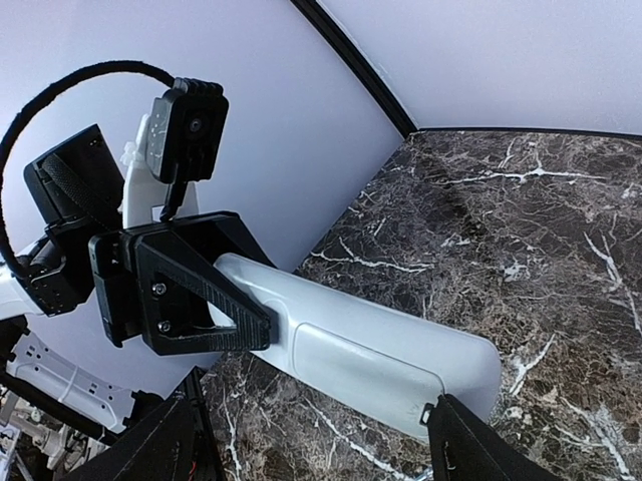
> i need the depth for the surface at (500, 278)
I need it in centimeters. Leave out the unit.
34.9
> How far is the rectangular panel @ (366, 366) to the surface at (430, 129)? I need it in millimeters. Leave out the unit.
699
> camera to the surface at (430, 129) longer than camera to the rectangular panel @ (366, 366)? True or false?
True
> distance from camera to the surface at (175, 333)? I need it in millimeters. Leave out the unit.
165
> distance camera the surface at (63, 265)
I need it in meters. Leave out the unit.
0.221
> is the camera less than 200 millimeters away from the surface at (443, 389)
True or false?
True
